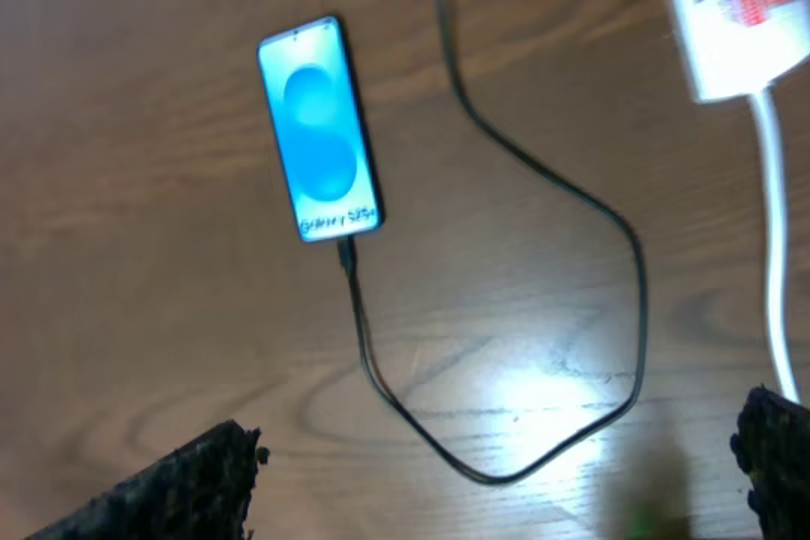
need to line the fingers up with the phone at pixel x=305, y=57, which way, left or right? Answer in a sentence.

In this image, the phone at pixel x=305, y=57 sits on the gripper's left.

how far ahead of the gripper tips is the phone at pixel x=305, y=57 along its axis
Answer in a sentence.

The forward offset of the phone at pixel x=305, y=57 from the gripper's fingertips along the gripper's pointing direction is 31.2 centimetres.

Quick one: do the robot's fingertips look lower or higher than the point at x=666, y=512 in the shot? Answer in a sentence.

In the shot, the robot's fingertips appear higher than the point at x=666, y=512.

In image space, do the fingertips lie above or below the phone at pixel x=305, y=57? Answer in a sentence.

In the 2D image, the fingertips are below the phone at pixel x=305, y=57.

